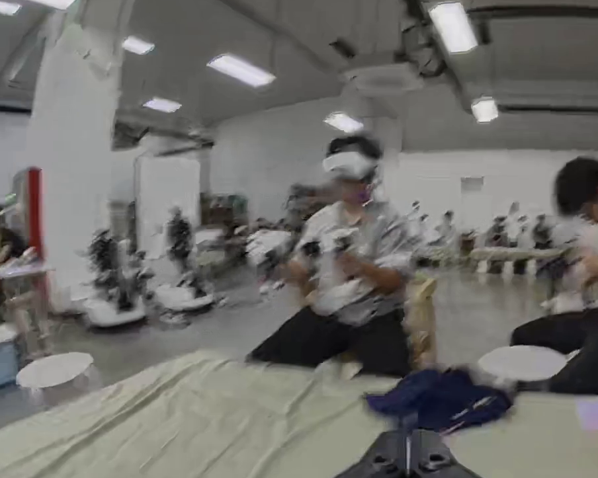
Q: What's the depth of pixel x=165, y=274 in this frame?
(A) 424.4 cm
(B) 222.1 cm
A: (A) 424.4 cm
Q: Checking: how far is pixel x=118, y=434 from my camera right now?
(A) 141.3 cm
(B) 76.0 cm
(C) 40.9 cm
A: (B) 76.0 cm
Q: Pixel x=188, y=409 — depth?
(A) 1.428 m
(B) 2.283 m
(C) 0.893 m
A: (C) 0.893 m
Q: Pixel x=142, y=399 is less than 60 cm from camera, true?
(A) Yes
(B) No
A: (B) No
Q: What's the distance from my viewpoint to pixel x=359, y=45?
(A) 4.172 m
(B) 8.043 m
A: (B) 8.043 m
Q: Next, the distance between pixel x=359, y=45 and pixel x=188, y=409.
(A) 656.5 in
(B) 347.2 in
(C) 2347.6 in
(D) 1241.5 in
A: (B) 347.2 in
